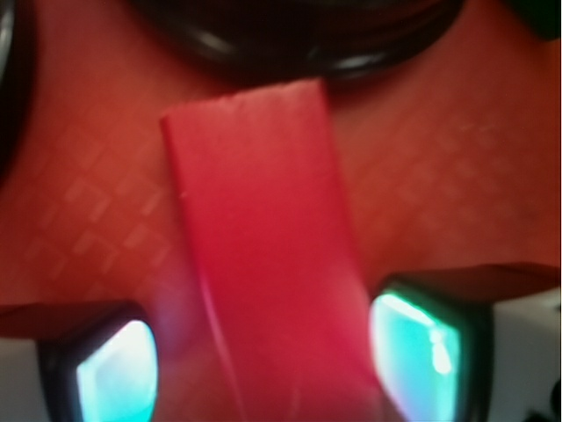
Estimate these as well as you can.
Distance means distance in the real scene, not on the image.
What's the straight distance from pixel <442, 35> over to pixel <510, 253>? Roughly 5.8 centimetres.
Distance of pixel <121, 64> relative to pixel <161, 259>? About 4.3 centimetres apart.
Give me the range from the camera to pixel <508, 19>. 7.1 centimetres or so.
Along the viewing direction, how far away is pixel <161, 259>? It's about 6.2 centimetres away.
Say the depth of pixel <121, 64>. Roughly 6.0 centimetres.
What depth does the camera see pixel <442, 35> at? Approximately 6.5 centimetres.
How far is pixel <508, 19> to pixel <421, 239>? roughly 6.9 centimetres
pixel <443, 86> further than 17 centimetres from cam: No.
